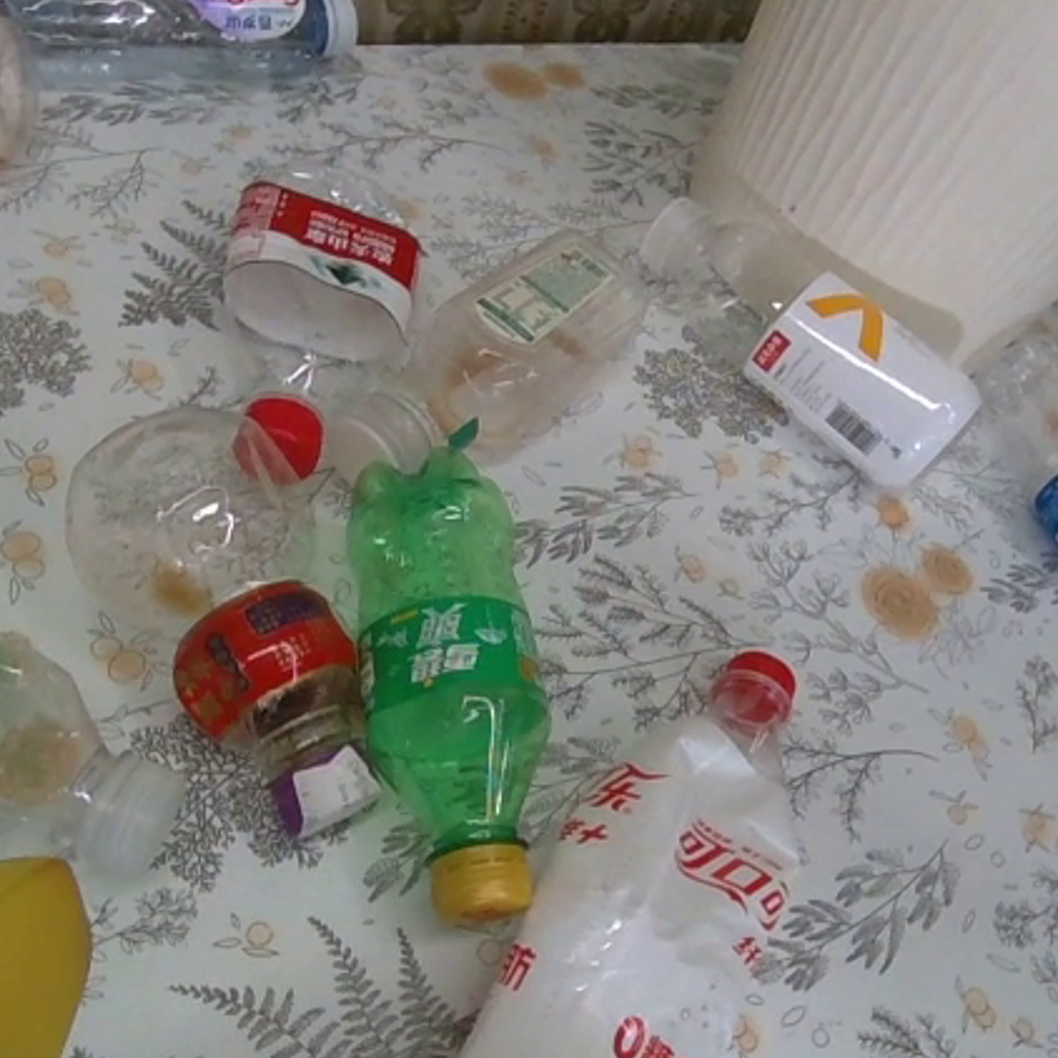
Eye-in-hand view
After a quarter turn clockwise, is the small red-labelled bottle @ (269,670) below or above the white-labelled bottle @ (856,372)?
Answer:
above
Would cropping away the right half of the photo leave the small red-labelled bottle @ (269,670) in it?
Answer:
yes
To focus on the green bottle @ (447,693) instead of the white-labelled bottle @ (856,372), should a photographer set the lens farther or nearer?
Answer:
nearer
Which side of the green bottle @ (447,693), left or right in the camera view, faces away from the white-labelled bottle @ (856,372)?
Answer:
left
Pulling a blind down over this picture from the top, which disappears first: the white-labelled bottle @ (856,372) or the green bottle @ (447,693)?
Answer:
the white-labelled bottle
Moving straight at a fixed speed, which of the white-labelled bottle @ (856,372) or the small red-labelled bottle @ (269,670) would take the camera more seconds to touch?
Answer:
the white-labelled bottle
